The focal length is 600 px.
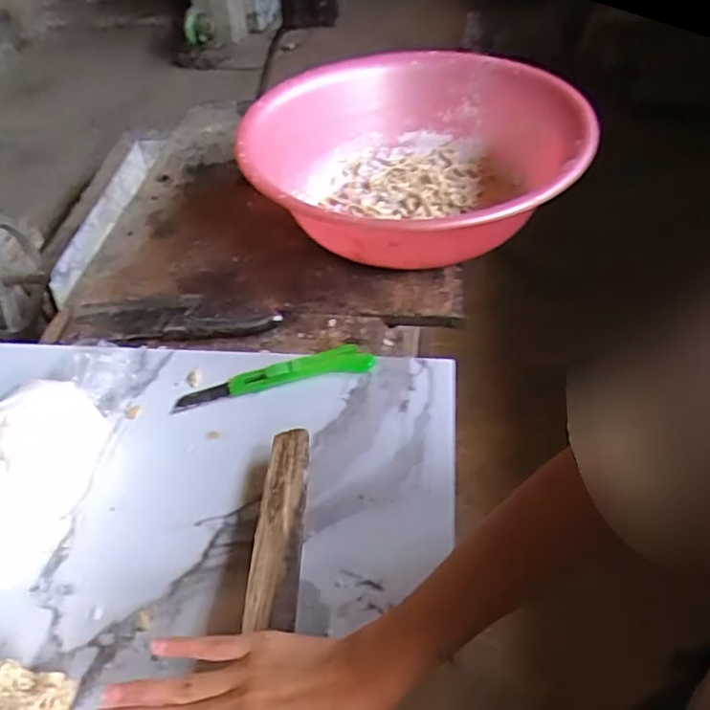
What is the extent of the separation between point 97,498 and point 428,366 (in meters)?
0.322

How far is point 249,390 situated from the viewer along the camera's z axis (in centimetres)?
57.5

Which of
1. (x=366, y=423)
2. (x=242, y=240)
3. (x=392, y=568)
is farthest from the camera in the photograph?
(x=242, y=240)

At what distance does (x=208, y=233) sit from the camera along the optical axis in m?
0.794

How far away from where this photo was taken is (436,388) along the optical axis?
22.23 inches

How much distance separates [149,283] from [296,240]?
0.188 metres

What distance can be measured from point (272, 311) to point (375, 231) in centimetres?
14.4

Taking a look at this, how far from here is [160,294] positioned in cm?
71.1

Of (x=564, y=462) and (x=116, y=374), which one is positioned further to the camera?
(x=116, y=374)

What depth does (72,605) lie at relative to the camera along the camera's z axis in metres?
0.452

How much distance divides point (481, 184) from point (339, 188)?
7.72 inches

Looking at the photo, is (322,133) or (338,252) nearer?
(338,252)

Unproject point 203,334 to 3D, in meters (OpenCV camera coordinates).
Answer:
(-0.162, -0.022, 0.638)

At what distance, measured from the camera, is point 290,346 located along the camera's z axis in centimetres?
63.3

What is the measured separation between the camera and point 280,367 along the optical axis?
0.581 metres

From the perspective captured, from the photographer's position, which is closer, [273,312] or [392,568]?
[392,568]

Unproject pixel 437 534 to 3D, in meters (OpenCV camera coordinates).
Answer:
(0.065, 0.140, 0.466)

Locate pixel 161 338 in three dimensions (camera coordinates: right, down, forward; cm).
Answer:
(-20.9, -1.8, 64.1)

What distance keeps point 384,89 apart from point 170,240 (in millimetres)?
380

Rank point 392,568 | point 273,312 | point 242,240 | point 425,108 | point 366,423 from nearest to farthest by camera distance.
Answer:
1. point 392,568
2. point 366,423
3. point 273,312
4. point 242,240
5. point 425,108

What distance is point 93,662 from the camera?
0.423 m

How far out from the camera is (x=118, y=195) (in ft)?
7.234

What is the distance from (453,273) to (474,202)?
0.138 meters
